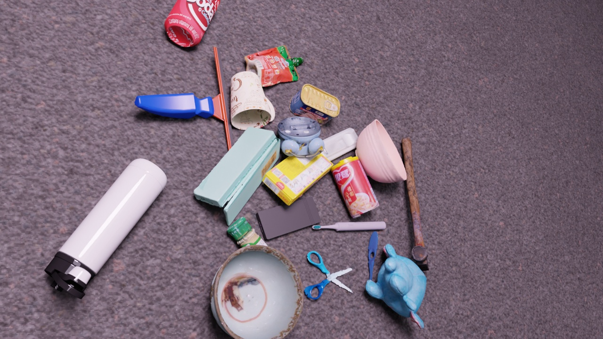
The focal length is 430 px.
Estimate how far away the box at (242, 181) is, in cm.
83.0
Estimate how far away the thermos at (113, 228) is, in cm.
66.6
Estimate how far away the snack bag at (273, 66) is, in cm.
96.8
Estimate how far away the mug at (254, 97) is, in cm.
89.2
